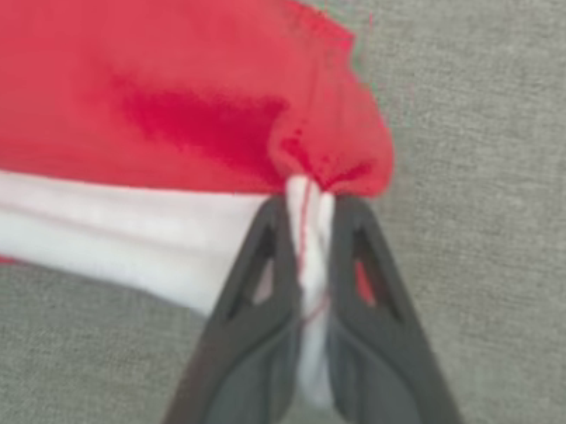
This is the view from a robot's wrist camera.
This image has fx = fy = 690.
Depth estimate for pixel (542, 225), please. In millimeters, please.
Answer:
201 mm
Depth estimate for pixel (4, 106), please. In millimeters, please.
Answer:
195 mm
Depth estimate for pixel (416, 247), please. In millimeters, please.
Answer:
203 mm
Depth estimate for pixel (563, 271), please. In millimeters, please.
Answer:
198 mm
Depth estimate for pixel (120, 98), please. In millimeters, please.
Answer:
192 mm
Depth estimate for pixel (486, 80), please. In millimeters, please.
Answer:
210 mm
